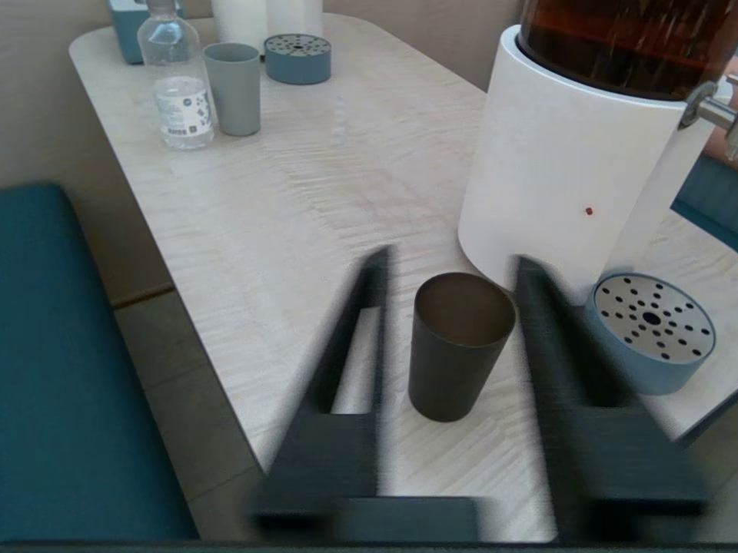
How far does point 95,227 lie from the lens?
1.468 m

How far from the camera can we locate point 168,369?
1.499 meters

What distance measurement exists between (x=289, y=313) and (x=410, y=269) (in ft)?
0.502

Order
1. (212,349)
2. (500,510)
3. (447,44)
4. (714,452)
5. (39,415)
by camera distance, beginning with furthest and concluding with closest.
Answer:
(447,44) → (714,452) → (39,415) → (212,349) → (500,510)

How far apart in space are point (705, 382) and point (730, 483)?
1.057 metres

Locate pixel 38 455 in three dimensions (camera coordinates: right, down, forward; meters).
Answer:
(-0.477, 0.260, 0.750)

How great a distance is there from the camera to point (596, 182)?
42.9 centimetres

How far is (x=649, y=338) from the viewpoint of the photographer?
45.6 centimetres

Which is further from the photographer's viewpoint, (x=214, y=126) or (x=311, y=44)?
(x=311, y=44)

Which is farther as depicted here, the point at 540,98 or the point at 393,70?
the point at 393,70

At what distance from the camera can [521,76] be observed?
429 mm

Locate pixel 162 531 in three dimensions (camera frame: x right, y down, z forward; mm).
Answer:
(-275, 341, 680)

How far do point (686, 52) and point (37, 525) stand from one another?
0.902 meters

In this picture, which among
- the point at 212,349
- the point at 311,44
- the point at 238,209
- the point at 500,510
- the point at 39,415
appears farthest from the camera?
the point at 311,44

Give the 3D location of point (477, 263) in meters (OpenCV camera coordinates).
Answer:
(0.124, -0.015, 0.562)

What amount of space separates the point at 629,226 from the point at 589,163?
9.1cm

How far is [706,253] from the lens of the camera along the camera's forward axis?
24.87 inches

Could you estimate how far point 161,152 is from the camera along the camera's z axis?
76.0 cm

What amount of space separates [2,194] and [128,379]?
66.8 cm

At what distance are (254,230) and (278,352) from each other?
20.2 cm

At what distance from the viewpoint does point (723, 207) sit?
120.2 cm

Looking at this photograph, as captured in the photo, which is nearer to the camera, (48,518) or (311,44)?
(48,518)

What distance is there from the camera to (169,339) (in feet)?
5.182
